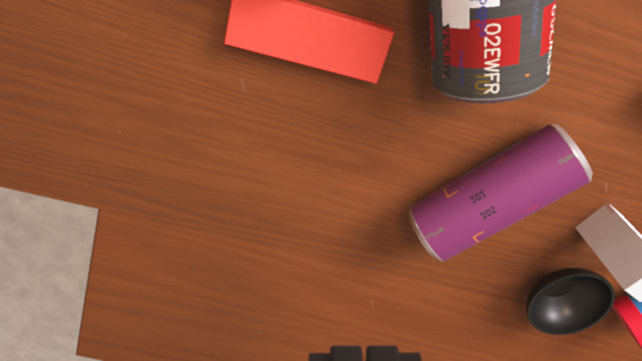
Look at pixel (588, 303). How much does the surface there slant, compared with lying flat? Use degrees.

49

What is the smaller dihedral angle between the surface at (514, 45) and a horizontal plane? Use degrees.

3

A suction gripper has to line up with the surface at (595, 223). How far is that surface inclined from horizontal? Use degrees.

90

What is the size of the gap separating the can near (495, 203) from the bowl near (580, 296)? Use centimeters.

8.9

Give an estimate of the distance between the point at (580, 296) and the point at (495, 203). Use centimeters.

19.4

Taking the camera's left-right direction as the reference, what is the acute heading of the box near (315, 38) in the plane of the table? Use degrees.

15

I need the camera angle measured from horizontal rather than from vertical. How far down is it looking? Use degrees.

59

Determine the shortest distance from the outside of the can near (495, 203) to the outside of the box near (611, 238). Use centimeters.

6.4

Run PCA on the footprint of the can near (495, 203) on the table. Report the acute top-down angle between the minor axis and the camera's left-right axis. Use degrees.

55

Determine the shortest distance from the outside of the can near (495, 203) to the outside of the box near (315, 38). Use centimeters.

10.5

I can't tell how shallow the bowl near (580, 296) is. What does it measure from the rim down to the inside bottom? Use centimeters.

2.7

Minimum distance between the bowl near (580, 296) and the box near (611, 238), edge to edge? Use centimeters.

1.9

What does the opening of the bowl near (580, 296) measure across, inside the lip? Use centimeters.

7.4

